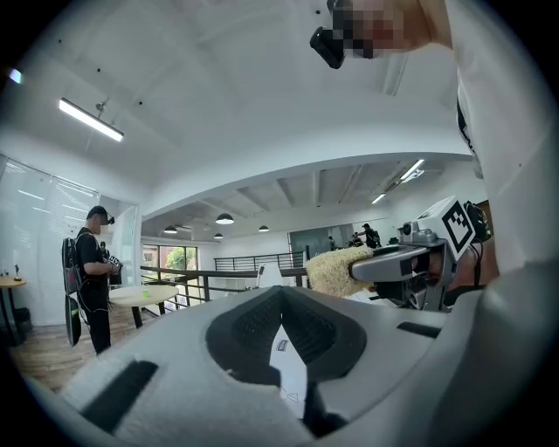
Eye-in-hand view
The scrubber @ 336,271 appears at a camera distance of 6.1 inches.
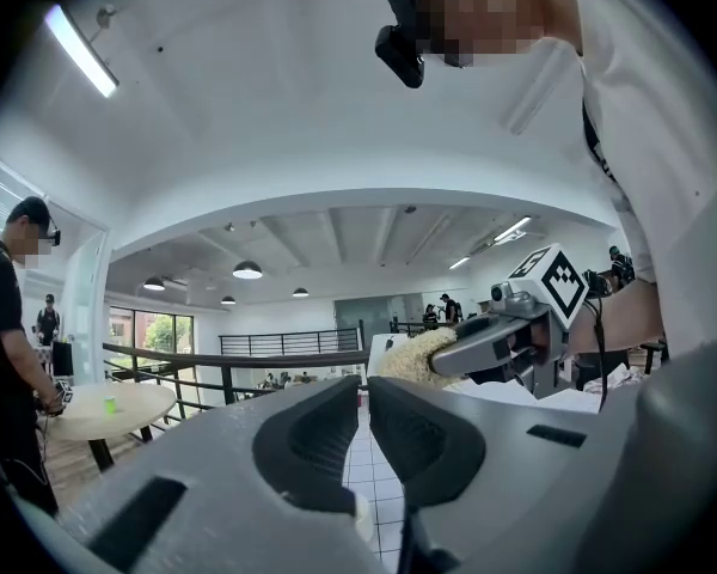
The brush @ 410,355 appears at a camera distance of 7.0 inches.
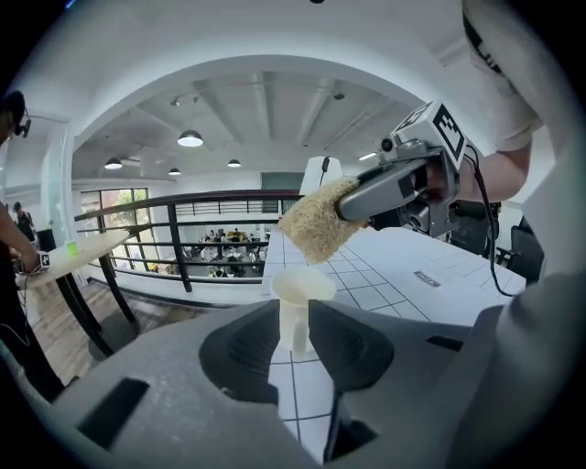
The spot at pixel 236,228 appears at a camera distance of 320.1 inches.
